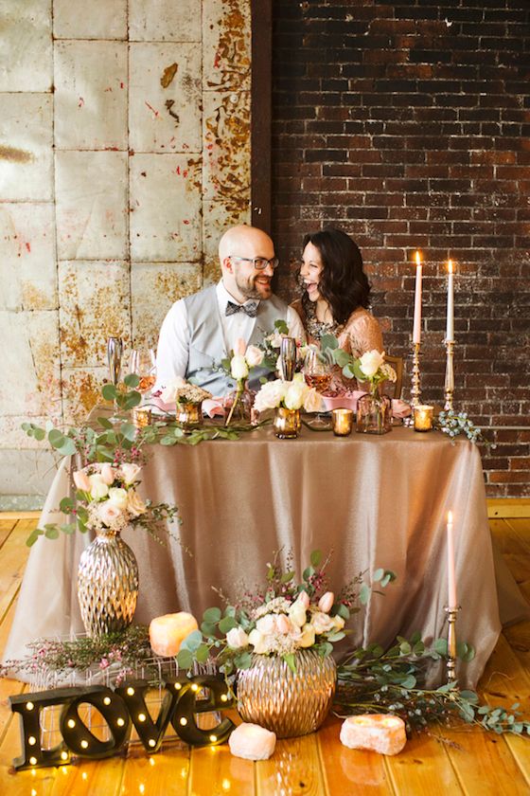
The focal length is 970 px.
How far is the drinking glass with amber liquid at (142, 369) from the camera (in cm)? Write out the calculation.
Endpoints: (143, 349), (143, 395)
Physical size ≈ 15.7 cm
Apparent size = 395 - 349 = 46 px
Depth = focal length × physical size / apparent size = 970 × 15.7 / 46 = 331.1 cm
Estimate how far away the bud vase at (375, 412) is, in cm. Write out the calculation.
Endpoints: (373, 395), (373, 434)
Physical size ≈ 12.6 cm
Apparent size = 434 - 395 = 39 px
Depth = focal length × physical size / apparent size = 970 × 12.6 / 39 = 313.4 cm
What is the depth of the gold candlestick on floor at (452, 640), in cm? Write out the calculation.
Endpoints: (451, 607), (451, 682)
Physical size ≈ 21.1 cm
Apparent size = 682 - 607 = 75 px
Depth = focal length × physical size / apparent size = 970 × 21.1 / 75 = 272.9 cm
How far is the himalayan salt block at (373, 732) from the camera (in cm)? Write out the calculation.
Endpoints: (341, 726), (406, 739)
Physical size ≈ 18.1 cm
Apparent size = √((406 - 341)² + (739 - 726)²) = 66 px
Depth = focal length × physical size / apparent size = 970 × 18.1 / 66 = 266.0 cm
